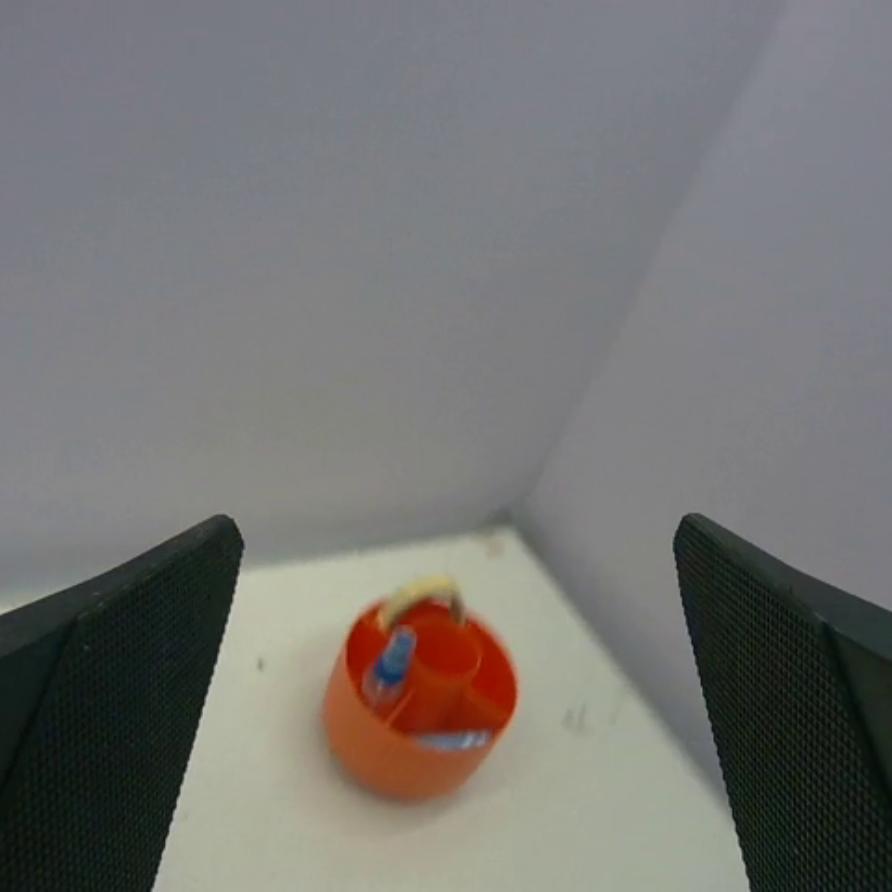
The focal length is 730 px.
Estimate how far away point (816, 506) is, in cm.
66.8
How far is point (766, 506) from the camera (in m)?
0.71
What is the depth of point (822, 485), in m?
0.66
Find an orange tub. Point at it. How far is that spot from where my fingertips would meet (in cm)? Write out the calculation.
Where the fingertips would meet: at (449, 571), depth ≈ 14.8 cm
Orange tub: at (463, 673), depth ≈ 58.6 cm
Forward = object depth - fingertip depth = 58.6 - 14.8 = 43.8 cm
Right of the fingertips ≈ -1.3 cm
Down from the fingertips ≈ 15.5 cm
Total distance = sqrt(forward^2 + right^2 + down^2) = sqrt(43.8^2 + (-1.3)^2 + 15.5^2) = 46.5 cm
